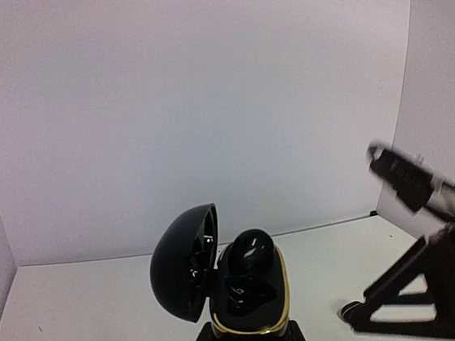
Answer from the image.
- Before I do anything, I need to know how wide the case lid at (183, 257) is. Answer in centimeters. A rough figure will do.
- 2 cm
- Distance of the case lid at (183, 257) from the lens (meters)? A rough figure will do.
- 0.08 m
